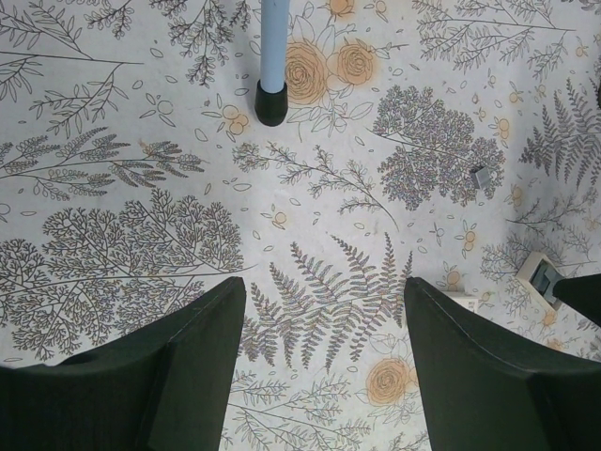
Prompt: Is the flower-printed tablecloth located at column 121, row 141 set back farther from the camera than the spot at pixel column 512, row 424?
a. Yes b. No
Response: a

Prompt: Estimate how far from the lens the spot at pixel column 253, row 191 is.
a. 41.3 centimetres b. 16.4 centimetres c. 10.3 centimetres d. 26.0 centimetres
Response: d

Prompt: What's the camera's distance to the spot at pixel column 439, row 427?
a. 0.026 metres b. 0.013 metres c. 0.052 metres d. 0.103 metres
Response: d

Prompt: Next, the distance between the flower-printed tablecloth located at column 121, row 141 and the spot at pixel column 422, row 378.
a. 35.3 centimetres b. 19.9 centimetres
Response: b

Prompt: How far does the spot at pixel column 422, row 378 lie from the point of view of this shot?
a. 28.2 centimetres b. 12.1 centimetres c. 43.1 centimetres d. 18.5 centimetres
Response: b

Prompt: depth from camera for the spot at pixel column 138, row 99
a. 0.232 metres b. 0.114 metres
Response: a

